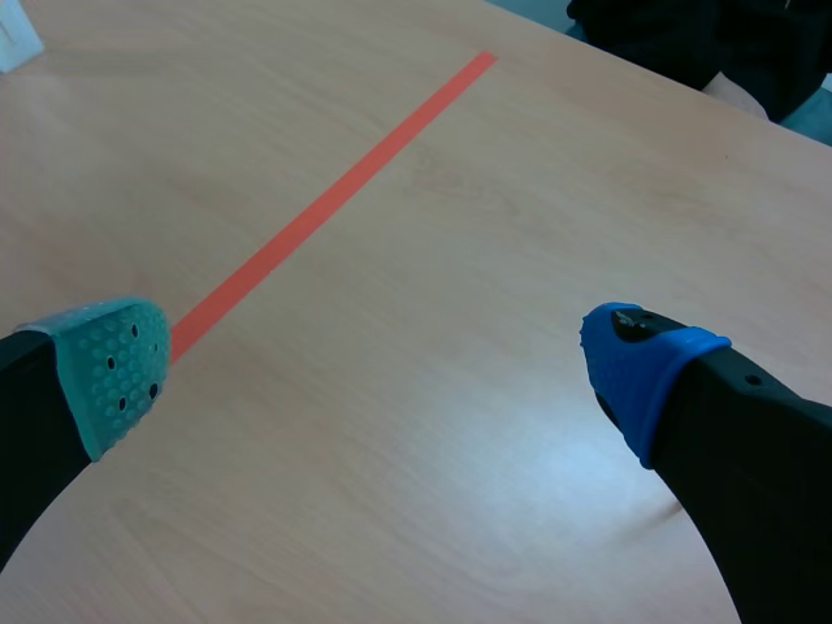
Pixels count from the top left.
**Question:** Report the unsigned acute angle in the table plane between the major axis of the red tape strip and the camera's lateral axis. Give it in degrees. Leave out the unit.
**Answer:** 56

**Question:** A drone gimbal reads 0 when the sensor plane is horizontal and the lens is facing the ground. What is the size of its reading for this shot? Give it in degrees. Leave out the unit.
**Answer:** 31

